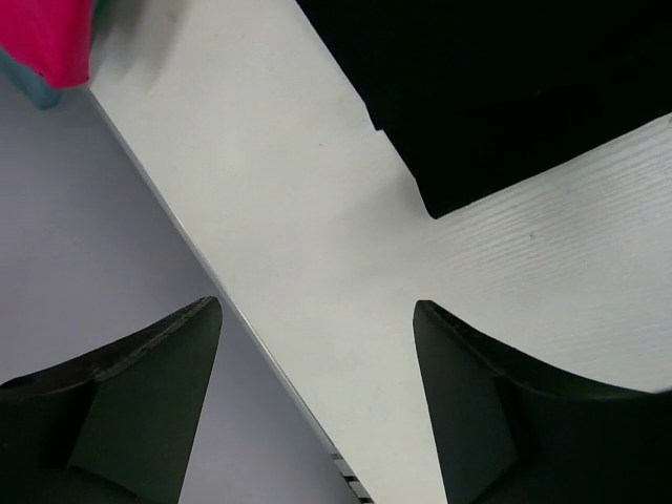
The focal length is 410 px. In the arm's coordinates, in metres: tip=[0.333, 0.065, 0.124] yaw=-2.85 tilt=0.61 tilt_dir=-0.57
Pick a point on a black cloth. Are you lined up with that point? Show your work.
Black cloth: pixel (488, 91)
Where the gripper would land if lowered straight down: (400, 216)
Offset right in the image ~ 0.039 m
Offset up in the image ~ 0.069 m
Image right, in the arm's axes = (cos(yaw), sin(yaw)) = (cos(-2.85), sin(-2.85)) = (-0.958, -0.287)
Image up, in the arm's axes = (-sin(yaw), cos(yaw)) = (0.287, -0.958)
Move = offset right * image right + offset up * image up = 0.039 * (-0.958, -0.287) + 0.069 * (0.287, -0.958) = (-0.018, -0.077) m
Target = tip + move = (0.333, 0.065) + (-0.018, -0.077) = (0.315, -0.012) m
Distance to move = sqrt((-0.018)**2 + (-0.077)**2) = 0.079 m
Lined up (within 0.02 m)? 0.079 >= 0.02, so no
